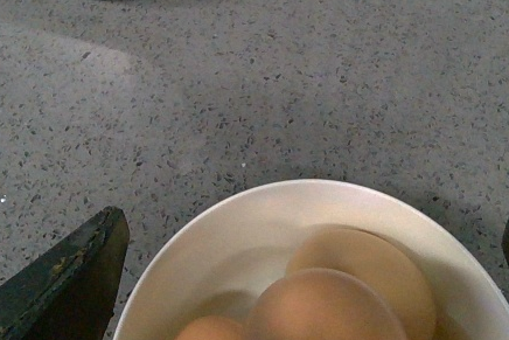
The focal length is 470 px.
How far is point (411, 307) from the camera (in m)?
0.14
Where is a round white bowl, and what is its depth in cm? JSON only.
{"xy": [235, 249], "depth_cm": 16.1}
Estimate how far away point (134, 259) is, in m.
0.19
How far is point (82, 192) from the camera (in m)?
0.21
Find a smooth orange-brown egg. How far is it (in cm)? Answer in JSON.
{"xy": [356, 252], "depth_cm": 14.8}
